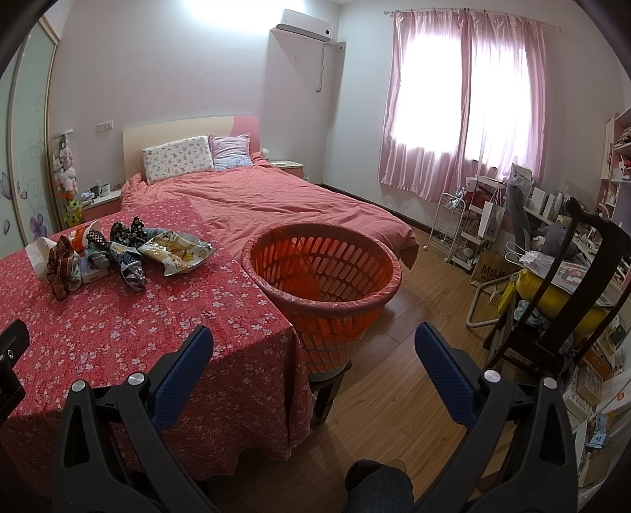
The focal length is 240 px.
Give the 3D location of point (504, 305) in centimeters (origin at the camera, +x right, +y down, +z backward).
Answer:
(130.2, 33.1, -128.5)

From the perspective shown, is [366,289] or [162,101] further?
[162,101]

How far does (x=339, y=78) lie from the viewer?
2.609 m

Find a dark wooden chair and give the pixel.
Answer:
[591,279]

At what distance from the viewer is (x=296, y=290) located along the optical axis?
569mm

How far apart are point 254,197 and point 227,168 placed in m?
0.900

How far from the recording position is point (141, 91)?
1.408 meters

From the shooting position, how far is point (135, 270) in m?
0.257

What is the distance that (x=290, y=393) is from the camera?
0.306 meters

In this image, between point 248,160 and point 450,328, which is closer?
point 450,328

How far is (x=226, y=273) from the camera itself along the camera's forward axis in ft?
1.075

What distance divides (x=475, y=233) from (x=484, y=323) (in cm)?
88.7

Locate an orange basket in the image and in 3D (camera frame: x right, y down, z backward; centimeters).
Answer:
(322, 276), at (1.4, 4.4, -56.5)

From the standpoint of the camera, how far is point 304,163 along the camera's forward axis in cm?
305.7

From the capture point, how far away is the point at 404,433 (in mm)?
706

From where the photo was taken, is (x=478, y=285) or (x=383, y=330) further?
(x=478, y=285)

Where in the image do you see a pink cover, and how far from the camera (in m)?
(276, 201), 1.406 m

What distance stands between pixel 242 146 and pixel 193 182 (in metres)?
0.774

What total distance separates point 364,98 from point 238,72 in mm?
1515

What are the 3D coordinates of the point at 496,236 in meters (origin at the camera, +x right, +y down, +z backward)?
(1.346, -0.156, -1.444)
